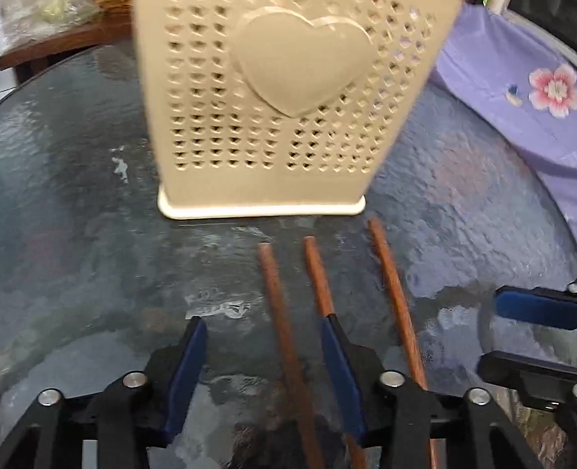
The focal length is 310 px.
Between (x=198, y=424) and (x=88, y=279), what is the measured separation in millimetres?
95

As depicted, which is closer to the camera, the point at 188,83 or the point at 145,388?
the point at 145,388

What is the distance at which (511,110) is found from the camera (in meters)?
0.520

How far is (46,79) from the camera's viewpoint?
0.908 ft

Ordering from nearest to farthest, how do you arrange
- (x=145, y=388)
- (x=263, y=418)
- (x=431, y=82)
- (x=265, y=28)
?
(x=145, y=388)
(x=265, y=28)
(x=263, y=418)
(x=431, y=82)

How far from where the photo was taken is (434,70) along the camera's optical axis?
0.562 m

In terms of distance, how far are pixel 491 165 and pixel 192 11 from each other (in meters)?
0.366

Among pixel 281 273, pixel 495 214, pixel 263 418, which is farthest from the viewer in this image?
pixel 495 214

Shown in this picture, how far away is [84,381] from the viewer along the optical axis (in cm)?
10.5

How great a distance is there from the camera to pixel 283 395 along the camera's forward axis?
0.407 feet

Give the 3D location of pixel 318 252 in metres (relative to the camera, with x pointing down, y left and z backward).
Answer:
(0.011, -0.018, -0.177)

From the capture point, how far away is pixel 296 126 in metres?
0.136

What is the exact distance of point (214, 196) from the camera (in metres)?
0.167

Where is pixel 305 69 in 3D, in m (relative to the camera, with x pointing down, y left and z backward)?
(-0.068, -0.008, -0.112)

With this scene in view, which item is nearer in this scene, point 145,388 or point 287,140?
point 145,388

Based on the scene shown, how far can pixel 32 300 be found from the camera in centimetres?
12.0

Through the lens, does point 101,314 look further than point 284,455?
Yes

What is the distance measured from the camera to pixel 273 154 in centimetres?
15.0

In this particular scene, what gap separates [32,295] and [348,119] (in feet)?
0.634

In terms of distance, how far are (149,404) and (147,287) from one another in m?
0.088

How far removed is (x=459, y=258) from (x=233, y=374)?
6.87 inches

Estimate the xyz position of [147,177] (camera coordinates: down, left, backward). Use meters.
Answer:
(-0.040, 0.096, -0.190)

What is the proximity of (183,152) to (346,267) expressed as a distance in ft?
0.359
